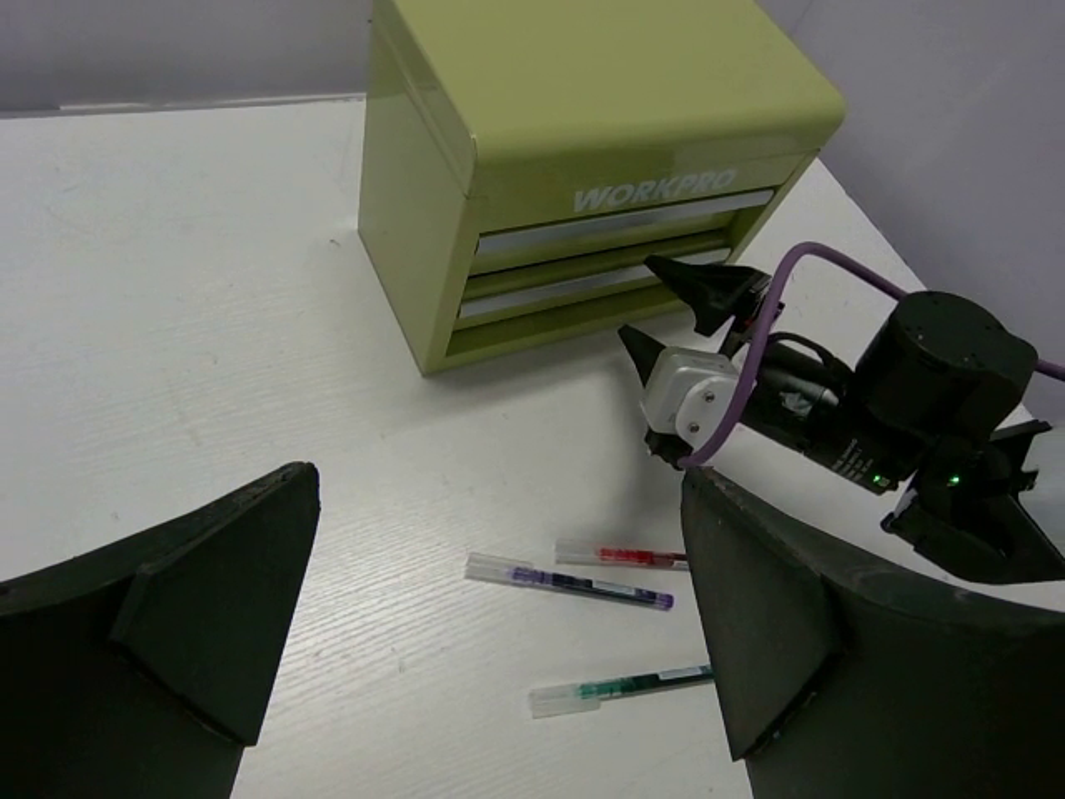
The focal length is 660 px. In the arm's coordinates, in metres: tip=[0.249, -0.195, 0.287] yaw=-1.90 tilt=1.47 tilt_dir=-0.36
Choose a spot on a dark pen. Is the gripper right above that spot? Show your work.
Dark pen: pixel (569, 580)
Where the gripper would land: (378, 687)
Error right in the image ~ 0.114 m
Error up in the image ~ 0.072 m
Image right, in the arm's axes = (cos(yaw), sin(yaw)) = (cos(-1.90), sin(-1.90)) = (-0.323, -0.946)
Image up, in the arm's axes = (-sin(yaw), cos(yaw)) = (0.946, -0.323)
Move = error right * image right + error up * image up = 0.114 * (-0.323, -0.946) + 0.072 * (0.946, -0.323) = (0.031, -0.131) m
New position = tip + move = (0.249, -0.195) + (0.031, -0.131) = (0.280, -0.326) m
Length of the move = sqrt(0.031**2 + (-0.131)**2) = 0.135 m
Lined up (within 0.02 m)? 0.135 >= 0.02, so no
